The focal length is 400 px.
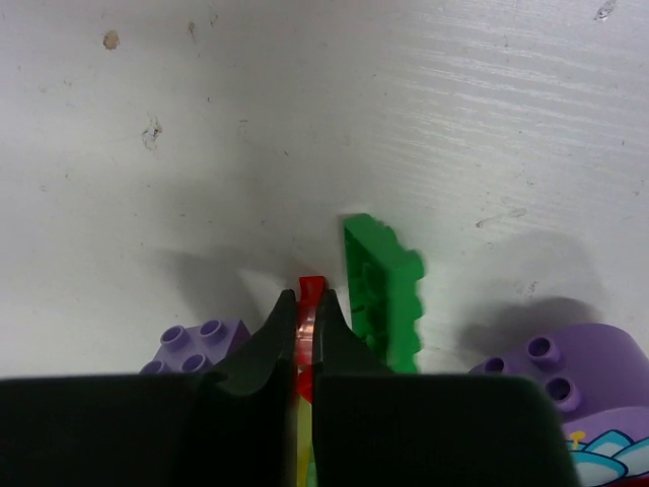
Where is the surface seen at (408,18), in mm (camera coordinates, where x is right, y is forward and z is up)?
(21, 102, 59)

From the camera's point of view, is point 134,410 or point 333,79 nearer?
point 134,410

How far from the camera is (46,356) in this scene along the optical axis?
0.649 ft

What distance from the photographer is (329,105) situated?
0.116 meters

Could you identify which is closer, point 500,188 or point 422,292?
point 500,188

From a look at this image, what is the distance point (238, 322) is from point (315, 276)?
1.29 inches

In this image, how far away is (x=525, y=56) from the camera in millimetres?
104

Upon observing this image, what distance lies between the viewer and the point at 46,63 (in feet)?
0.384

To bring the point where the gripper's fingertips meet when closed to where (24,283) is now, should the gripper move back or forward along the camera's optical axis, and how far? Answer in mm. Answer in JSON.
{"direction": "forward", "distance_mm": 21}

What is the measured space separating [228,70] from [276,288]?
0.080 m

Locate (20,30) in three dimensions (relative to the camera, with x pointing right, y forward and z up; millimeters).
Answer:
(-87, 113, 61)

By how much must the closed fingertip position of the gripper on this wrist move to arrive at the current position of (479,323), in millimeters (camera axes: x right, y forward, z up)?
(66, 9, -11)

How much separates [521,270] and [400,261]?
5.4 cm

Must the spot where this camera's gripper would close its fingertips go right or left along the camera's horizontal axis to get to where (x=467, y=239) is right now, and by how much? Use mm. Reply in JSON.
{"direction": "right", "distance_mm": 54}

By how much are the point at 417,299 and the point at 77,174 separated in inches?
4.82

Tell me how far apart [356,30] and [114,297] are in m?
0.141

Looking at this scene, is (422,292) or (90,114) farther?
(422,292)

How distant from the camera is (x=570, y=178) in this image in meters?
0.121

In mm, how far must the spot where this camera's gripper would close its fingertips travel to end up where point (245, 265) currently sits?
28

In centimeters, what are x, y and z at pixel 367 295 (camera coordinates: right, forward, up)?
(1.4, 13.3, -1.6)

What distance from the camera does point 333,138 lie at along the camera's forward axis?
4.79 inches

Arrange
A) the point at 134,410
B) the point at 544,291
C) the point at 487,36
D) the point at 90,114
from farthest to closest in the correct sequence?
the point at 544,291 > the point at 90,114 > the point at 487,36 > the point at 134,410

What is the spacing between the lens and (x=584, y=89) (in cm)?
10.7

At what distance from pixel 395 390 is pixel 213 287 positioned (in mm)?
138

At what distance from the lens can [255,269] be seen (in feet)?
0.503

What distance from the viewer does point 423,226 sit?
0.136 metres

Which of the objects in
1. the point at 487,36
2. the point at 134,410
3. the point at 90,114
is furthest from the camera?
the point at 90,114
